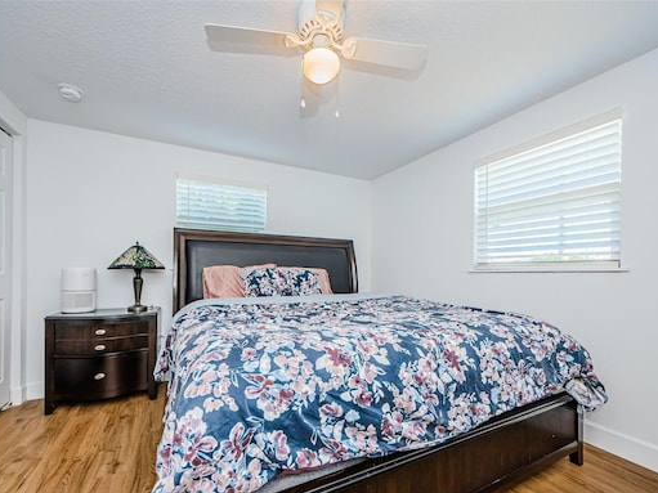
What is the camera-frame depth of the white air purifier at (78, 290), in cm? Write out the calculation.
Edges: (78, 267), (78, 313)
Actual size across the line of sight ≈ 37.8 cm
Size in pixels = 313 − 267 = 46 px
Focal length ≈ 330 px
Distance = focal length × actual size ÷ size in pixels = 330 × 37.8 ÷ 46 = 271.2 cm
